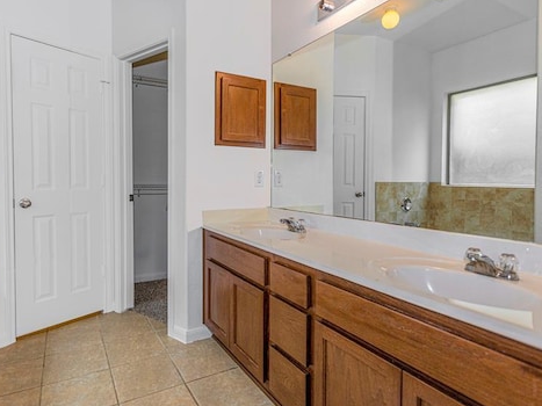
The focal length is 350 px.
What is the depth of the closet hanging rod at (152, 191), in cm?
367.3
